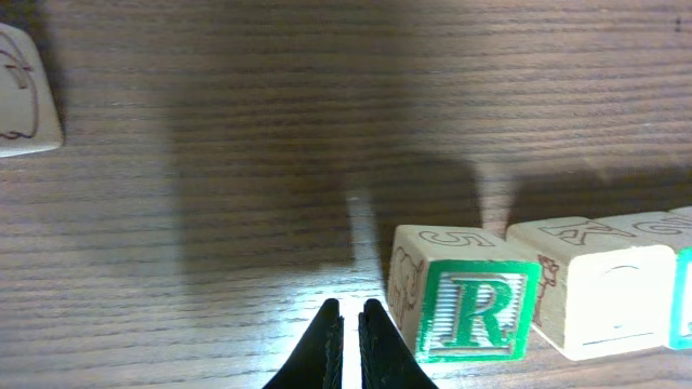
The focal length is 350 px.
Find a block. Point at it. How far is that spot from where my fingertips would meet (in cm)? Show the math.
Where the fingertips would meet: at (345, 319), depth ≈ 9.5 cm
Block: at (462, 287), depth ≈ 8.5 cm
Forward = object depth − fingertip depth = 8.5 − 9.5 = -1.0 cm
Right of the fingertips ≈ 2.8 cm
Down from the fingertips ≈ -1.1 cm
Distance = √(forward² + right² + down²) = √((-1.0)² + 2.8² + (-1.1)²) = 3.2 cm
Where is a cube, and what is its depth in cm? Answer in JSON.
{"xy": [29, 124], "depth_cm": 8.3}
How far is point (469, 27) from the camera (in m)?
0.103
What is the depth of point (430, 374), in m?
0.124
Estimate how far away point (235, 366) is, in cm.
11.3
